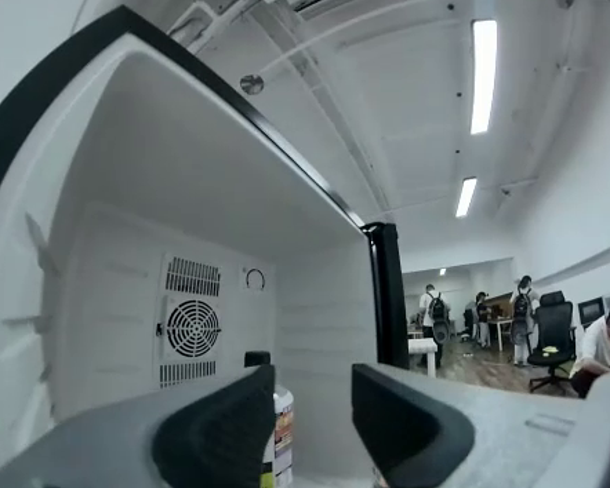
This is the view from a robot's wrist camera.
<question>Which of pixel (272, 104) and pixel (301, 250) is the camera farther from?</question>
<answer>pixel (272, 104)</answer>
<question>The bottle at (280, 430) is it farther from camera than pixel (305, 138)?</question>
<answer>no</answer>
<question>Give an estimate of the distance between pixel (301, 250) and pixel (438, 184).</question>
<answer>about 407.2 centimetres</answer>
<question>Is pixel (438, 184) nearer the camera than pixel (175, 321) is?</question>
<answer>no</answer>
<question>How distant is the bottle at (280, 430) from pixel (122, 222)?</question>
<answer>about 30.6 centimetres</answer>
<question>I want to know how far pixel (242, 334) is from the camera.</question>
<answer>about 33.1 centimetres</answer>
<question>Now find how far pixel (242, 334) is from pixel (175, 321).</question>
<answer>about 12.0 centimetres</answer>
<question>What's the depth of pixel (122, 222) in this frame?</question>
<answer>about 21.2 centimetres</answer>
